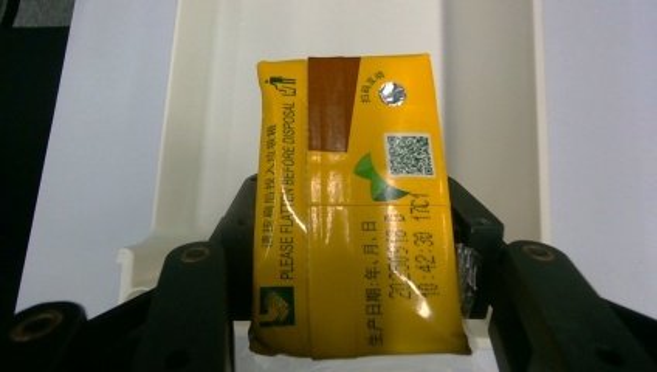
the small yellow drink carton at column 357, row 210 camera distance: 7.6 cm.
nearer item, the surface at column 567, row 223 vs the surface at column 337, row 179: The surface at column 337, row 179.
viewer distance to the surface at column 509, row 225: 17.1 cm.
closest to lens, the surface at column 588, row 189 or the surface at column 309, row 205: The surface at column 309, row 205.
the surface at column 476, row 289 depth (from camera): 7.8 cm.
